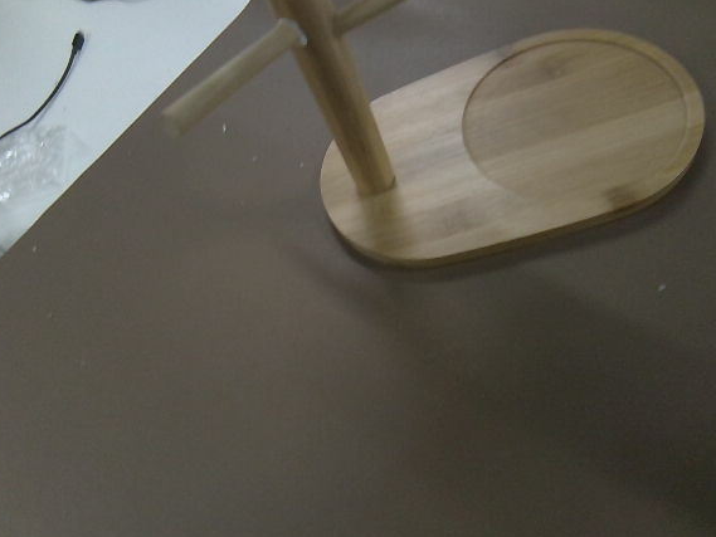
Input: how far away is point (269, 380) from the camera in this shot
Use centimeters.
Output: 32.1 centimeters
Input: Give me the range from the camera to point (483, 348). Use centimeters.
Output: 29.8 centimeters
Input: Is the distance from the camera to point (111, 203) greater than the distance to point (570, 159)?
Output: yes
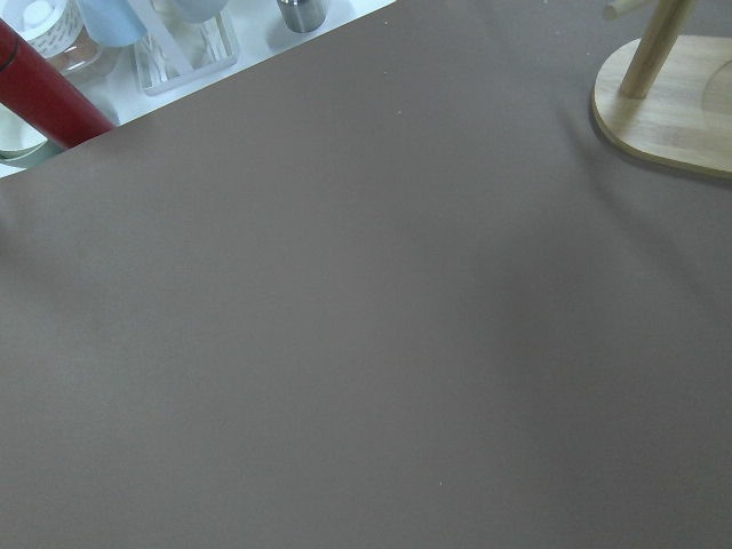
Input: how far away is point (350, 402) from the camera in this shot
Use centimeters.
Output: 44.5 centimeters
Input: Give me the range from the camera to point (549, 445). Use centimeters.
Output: 41.0 centimeters
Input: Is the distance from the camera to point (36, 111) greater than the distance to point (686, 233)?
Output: yes
